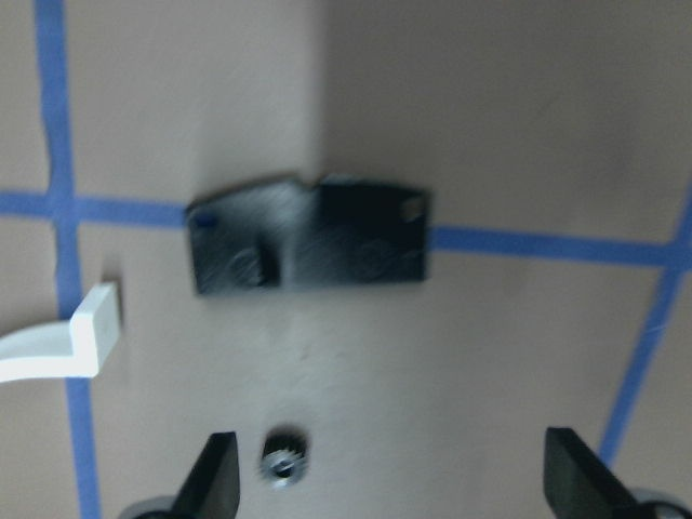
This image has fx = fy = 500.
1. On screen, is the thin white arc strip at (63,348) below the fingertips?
no
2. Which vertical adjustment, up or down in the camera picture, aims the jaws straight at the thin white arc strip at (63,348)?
up
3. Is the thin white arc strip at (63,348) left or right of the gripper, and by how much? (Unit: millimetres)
118 to the left
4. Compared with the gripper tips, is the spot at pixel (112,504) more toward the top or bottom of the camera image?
bottom
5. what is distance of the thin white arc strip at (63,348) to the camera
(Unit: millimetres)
184
